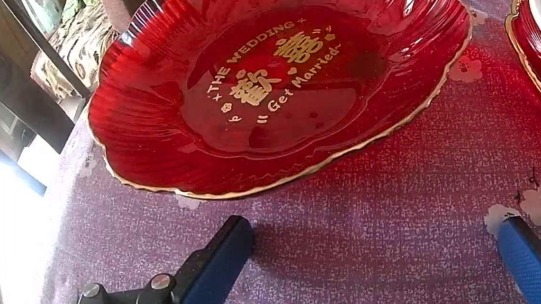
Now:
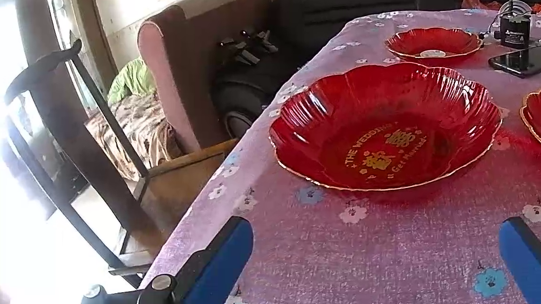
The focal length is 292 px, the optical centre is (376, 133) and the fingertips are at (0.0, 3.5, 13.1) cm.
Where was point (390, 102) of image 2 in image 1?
out of view
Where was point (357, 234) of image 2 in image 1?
[196, 231]
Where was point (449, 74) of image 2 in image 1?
out of view
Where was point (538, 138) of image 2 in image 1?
[531, 75]
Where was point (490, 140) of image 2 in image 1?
[446, 62]
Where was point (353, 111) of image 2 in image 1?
[241, 5]
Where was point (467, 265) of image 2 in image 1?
out of view
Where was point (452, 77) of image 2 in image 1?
out of view
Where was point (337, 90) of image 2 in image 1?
out of view
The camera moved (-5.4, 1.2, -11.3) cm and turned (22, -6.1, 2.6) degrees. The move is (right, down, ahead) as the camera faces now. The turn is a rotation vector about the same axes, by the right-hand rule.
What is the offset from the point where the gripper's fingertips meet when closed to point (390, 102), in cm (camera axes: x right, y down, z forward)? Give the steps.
In image 1: out of view, so can't triangulate
Estimated depth ~ 33.2 cm
Right of the camera = (x - centre x) * depth / focal length = (390 - 376) * 33.2 / 292 = 1.6 cm
Down from the camera = (y - centre y) * depth / focal length = (102 - 133) * 33.2 / 292 = -3.5 cm
Offset = (right, down, depth) - fingertips = (1.6, -3.5, 33.2) - (0.0, 3.5, 13.1) = (1.6, -7.0, 20.1) cm
If I closed now, would that point be between the fingertips? no
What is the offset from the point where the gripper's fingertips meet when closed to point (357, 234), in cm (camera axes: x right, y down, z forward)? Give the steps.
In image 1: (196, 231)
Lens distortion: too large to triangulate
Estimated depth ~ 20.2 cm
Right of the camera ~ -1.3 cm
Down from the camera ~ 7.3 cm
Offset = (right, down, depth) - fingertips = (-1.3, 7.3, 20.2) - (0.0, 3.5, 13.1) = (-1.3, 3.8, 7.1) cm
If I closed now, would that point be between the fingertips? no
